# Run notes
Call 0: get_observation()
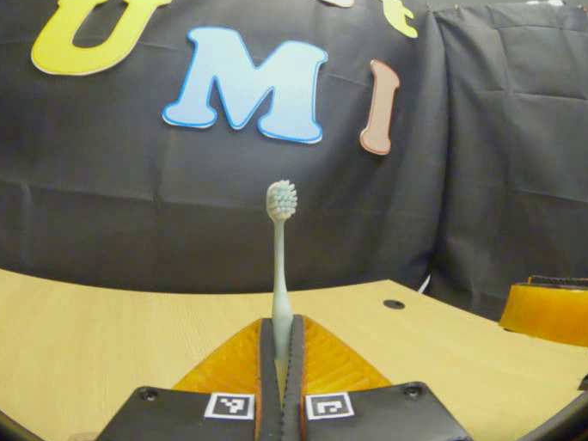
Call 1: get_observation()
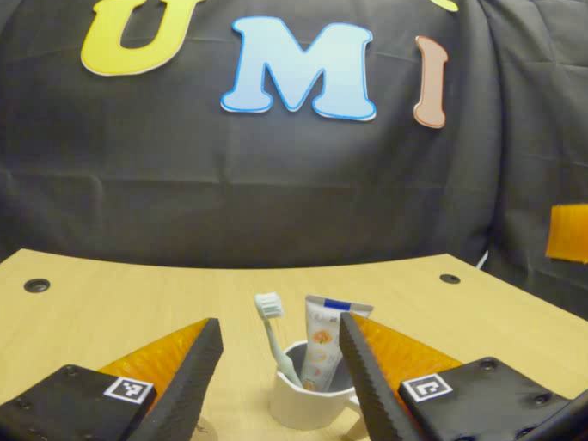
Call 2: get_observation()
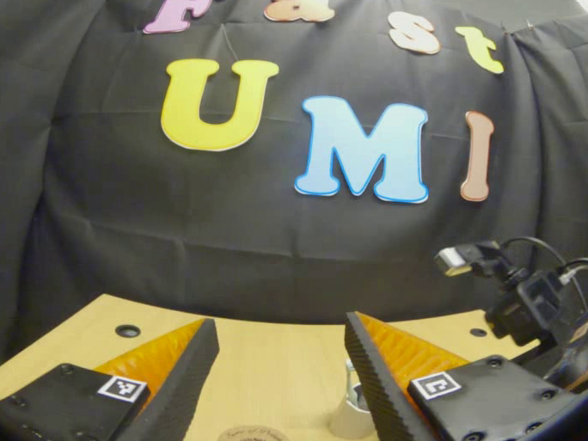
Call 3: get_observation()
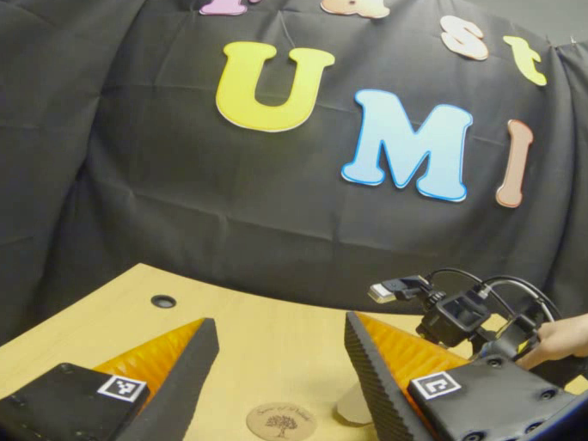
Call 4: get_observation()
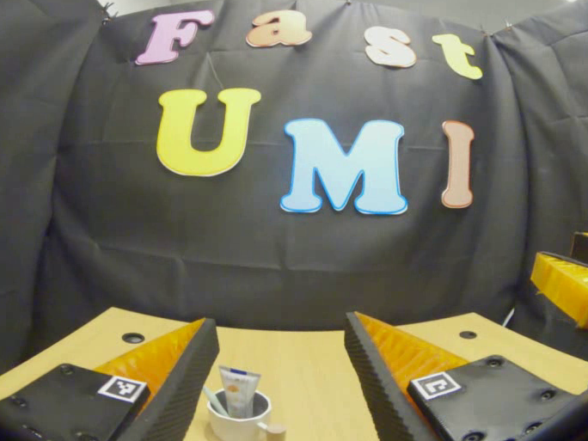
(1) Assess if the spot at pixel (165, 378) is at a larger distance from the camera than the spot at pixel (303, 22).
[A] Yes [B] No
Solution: [B]
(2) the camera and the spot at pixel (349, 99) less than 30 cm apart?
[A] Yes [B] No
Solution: [B]
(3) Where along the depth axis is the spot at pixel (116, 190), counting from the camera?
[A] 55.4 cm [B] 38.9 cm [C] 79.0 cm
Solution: [C]
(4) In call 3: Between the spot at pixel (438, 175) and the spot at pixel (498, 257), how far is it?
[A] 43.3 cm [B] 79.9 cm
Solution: [A]
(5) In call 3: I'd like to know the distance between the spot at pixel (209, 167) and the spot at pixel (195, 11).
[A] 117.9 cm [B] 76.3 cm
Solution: [B]
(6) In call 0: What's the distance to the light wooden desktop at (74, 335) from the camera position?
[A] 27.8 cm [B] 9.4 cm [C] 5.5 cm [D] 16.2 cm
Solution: [A]
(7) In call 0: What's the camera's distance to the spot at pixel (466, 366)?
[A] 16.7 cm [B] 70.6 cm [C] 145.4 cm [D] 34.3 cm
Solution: [D]
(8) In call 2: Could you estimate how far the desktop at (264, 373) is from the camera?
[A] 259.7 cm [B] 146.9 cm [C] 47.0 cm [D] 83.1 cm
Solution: [C]
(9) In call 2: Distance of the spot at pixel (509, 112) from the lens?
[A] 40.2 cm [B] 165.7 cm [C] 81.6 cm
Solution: [C]
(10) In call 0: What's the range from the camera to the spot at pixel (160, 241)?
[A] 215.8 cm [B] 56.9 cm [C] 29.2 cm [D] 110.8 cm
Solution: [B]
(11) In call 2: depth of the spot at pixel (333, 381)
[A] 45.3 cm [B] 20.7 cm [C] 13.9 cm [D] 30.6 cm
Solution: [A]
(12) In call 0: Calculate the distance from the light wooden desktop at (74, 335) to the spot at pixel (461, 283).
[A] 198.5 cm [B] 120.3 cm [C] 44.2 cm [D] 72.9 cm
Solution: [B]
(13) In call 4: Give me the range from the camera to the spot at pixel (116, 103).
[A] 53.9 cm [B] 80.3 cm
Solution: [B]
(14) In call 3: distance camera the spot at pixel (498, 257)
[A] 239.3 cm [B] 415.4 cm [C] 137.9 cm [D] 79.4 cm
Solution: [D]
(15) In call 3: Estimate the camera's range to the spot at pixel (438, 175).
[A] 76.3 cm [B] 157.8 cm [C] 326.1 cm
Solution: [A]
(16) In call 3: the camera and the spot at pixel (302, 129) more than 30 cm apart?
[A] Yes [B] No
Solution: [A]
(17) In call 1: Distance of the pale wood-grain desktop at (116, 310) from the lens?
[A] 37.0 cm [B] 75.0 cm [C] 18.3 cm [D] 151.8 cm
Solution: [A]
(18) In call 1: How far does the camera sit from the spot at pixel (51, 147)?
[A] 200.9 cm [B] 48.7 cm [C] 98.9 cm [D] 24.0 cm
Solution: [B]
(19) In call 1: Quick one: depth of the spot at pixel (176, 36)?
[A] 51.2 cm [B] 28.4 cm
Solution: [A]
